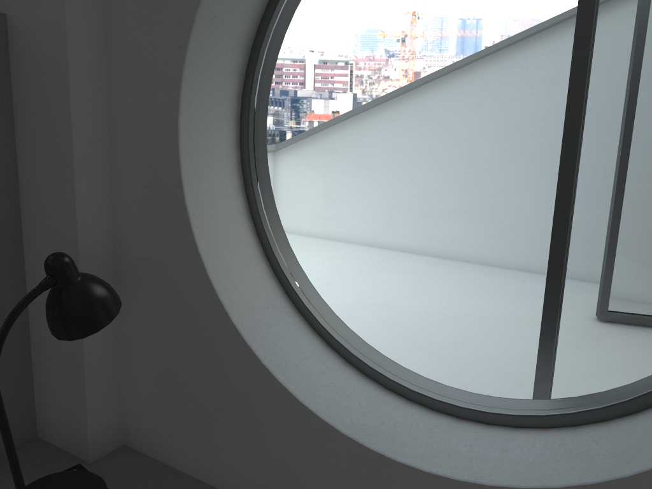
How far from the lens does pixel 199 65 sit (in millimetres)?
1547

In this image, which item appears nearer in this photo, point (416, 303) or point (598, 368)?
point (416, 303)

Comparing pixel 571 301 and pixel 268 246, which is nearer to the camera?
pixel 268 246

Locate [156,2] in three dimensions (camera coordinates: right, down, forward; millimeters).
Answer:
(-456, -603, 1516)

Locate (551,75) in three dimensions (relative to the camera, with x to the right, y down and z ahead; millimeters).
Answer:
(7857, -5295, 19647)

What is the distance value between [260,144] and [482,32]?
18.1m

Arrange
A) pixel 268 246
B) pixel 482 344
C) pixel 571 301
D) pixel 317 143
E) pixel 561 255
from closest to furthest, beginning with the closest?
pixel 268 246
pixel 561 255
pixel 482 344
pixel 317 143
pixel 571 301

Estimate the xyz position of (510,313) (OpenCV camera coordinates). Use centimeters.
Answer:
(636, 297, 1946)

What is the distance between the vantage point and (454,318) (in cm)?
1973

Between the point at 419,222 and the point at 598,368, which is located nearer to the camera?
the point at 419,222

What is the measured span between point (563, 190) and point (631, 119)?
1923 centimetres

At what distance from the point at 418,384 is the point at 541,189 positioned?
326 inches

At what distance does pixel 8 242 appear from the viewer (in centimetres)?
174

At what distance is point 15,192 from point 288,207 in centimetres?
2040

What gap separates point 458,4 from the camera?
3080 cm

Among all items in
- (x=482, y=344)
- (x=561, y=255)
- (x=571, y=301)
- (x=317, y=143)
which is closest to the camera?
(x=561, y=255)

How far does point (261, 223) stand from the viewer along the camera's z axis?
69.9 inches

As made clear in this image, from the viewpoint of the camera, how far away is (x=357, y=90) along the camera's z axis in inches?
1262

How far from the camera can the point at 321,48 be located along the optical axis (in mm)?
31357

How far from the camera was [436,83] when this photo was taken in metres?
20.9

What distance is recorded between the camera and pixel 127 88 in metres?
1.62

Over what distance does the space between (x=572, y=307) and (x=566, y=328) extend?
1.39 metres

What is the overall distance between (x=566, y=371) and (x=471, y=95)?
20360 mm
